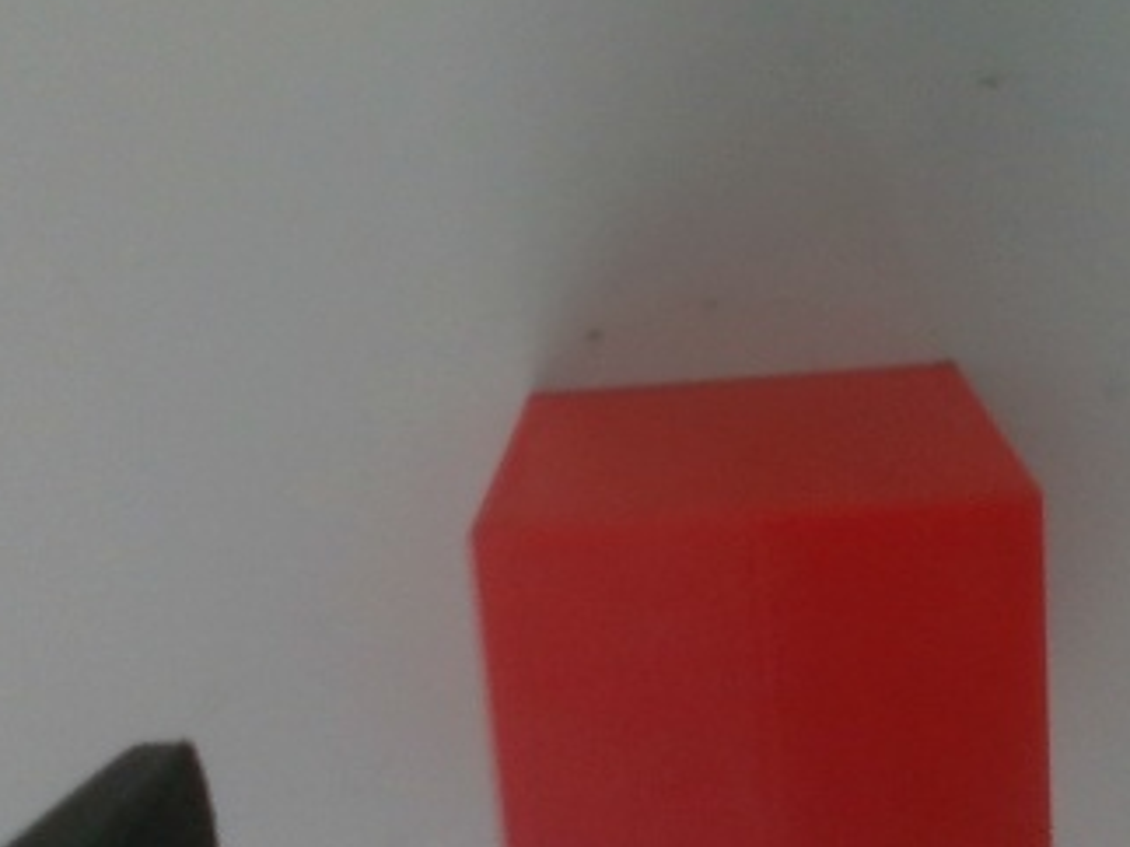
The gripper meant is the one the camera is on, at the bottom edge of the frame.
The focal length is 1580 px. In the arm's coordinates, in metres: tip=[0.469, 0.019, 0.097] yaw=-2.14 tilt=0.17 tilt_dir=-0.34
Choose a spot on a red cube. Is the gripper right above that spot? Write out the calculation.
Red cube: pixel (760, 705)
Where the gripper would land: (728, 727)
Error right in the image: about 0.003 m
Error up in the image: about 0.002 m
Image right, in the arm's axes = (cos(yaw), sin(yaw)) = (cos(-2.14), sin(-2.14)) = (-0.539, -0.842)
Image up, in the arm's axes = (-sin(yaw), cos(yaw)) = (0.842, -0.539)
Move = error right * image right + error up * image up = 0.003 * (-0.539, -0.842) + 0.002 * (0.842, -0.539) = (0.000, -0.004) m
Target = tip + move = (0.469, 0.019) + (0.000, -0.004) = (0.469, 0.015) m
Distance to move = sqrt(0.000^2 + (-0.004)^2) = 0.004 m
Lined up (within 0.02 m)? 0.004 < 0.02, so yes
